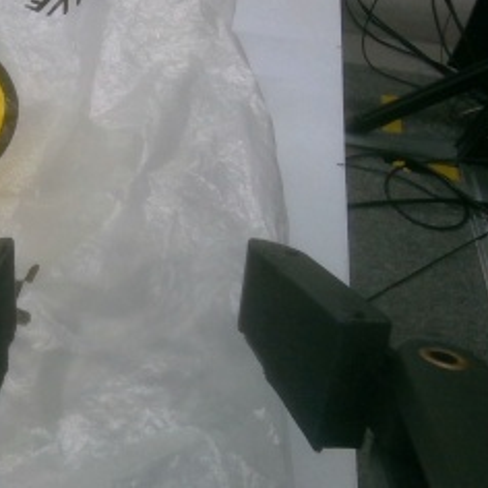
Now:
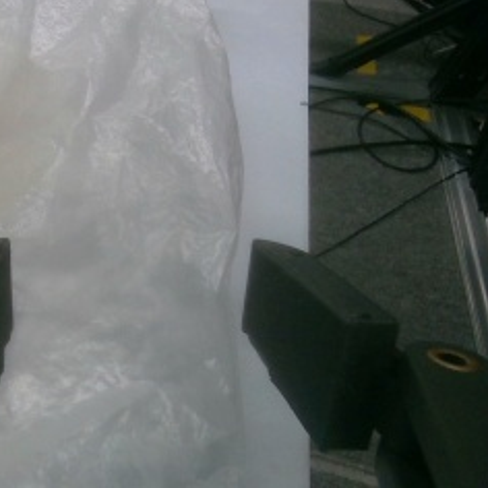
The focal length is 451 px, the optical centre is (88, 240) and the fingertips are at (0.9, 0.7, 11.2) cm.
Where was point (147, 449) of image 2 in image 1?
out of view
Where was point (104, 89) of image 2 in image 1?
[158, 149]
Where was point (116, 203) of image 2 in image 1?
[168, 254]
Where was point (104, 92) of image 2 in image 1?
[158, 151]
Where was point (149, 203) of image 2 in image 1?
[199, 255]
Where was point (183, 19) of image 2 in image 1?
[230, 87]
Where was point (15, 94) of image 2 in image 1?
[75, 149]
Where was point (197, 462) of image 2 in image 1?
out of view
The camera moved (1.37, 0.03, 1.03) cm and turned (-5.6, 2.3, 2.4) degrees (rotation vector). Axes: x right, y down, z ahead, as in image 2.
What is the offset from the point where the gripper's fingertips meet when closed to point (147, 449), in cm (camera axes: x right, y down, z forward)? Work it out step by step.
Same point in image 1: out of view, so can't triangulate
Depth ≈ 14.4 cm
Right of the camera = (x − centre x) × depth / focal length = (147 − 88) × 14.4 / 451 = 1.9 cm
Down from the camera = (y − centre y) × depth / focal length = (449 − 240) × 14.4 / 451 = 6.7 cm
From the fingertips = (right, down, depth) − fingertips = (1.9, 6.7, 14.4) − (0.9, 0.7, 11.2) = (1.0, 6.0, 3.2) cm
Between the fingers? no
